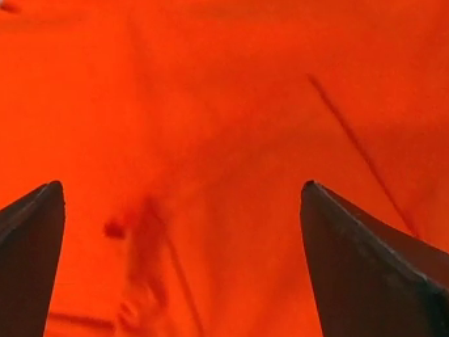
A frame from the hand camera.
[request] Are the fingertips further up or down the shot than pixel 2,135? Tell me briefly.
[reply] In the shot, the fingertips appear further down.
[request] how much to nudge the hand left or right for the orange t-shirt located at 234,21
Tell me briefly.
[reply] 2.6 centimeters right, approximately.
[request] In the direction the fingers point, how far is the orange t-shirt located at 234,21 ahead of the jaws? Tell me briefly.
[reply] 12.8 centimeters.
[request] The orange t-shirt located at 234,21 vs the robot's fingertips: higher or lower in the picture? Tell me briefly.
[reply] The orange t-shirt located at 234,21 is higher in the picture.
